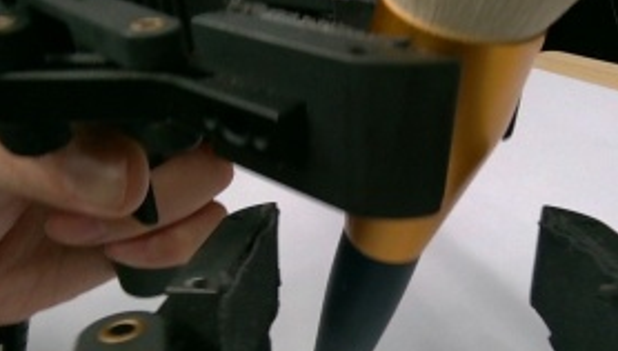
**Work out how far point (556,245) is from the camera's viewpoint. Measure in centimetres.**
~10.2 centimetres.

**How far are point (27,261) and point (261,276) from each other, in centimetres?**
~10.2 centimetres.

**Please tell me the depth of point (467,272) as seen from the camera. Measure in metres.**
~0.270 metres.

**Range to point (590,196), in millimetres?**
~298 millimetres.

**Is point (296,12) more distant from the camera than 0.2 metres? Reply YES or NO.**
NO.

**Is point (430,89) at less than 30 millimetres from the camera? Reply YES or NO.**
NO.

